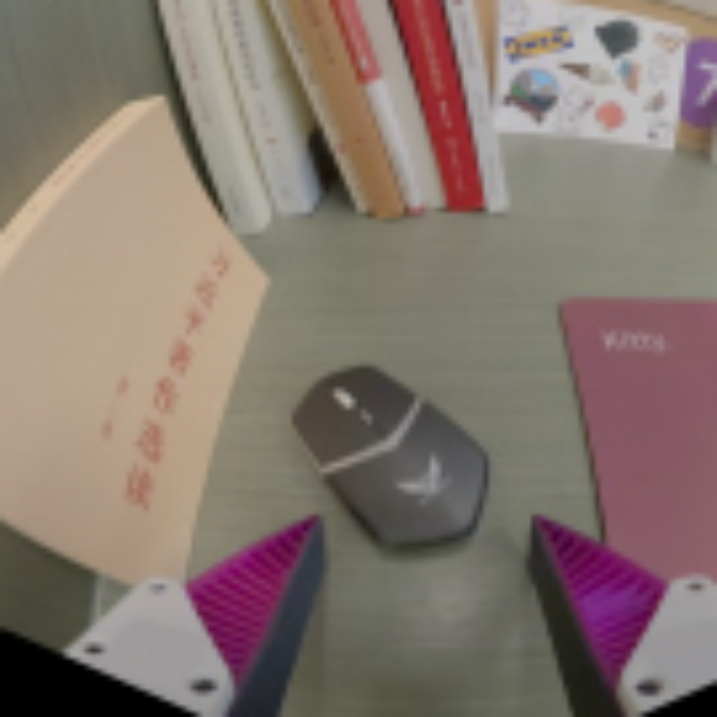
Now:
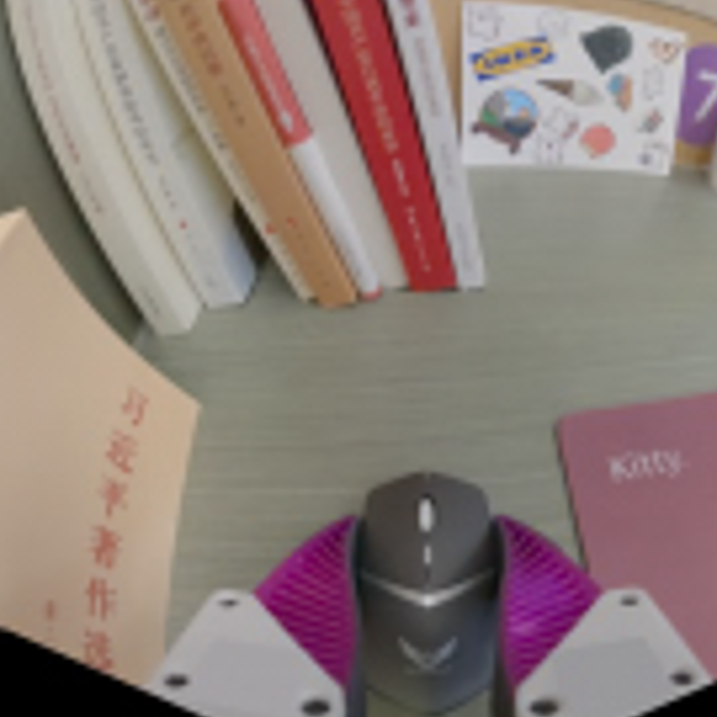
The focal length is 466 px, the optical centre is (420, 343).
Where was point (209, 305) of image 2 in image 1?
[281, 214]
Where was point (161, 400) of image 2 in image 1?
[241, 267]
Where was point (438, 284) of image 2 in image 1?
[470, 204]
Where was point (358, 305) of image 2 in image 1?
[404, 218]
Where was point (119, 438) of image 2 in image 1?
[205, 281]
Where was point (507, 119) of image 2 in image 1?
[533, 93]
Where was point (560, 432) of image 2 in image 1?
[562, 310]
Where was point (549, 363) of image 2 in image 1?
[556, 265]
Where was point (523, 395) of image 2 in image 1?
[533, 284]
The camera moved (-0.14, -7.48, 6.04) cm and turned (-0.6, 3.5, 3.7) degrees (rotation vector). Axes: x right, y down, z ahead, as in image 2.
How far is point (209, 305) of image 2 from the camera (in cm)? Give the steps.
In image 1: (281, 214)
Lens distortion: too large to triangulate
Depth by eye: about 28.9 cm
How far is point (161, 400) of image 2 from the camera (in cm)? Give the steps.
In image 1: (241, 267)
Lens distortion: too large to triangulate
Depth by eye: about 21.6 cm
